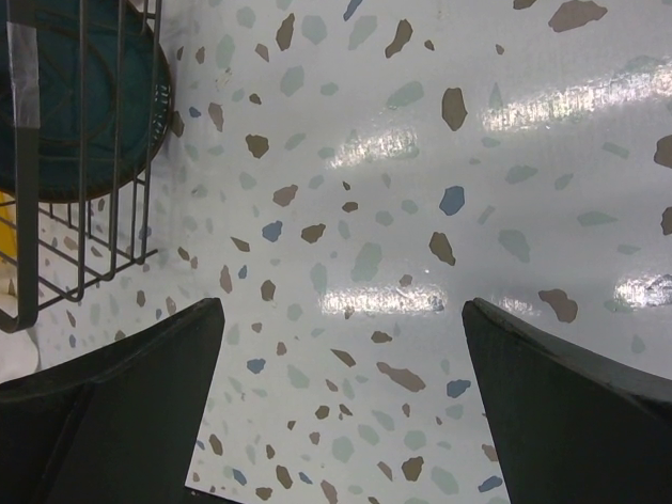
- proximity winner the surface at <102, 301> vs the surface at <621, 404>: The surface at <621, 404>
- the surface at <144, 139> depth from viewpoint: 29.9 cm
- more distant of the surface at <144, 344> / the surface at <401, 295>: The surface at <401, 295>
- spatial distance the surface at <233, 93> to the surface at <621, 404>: 27.4 cm
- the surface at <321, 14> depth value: 23.7 cm
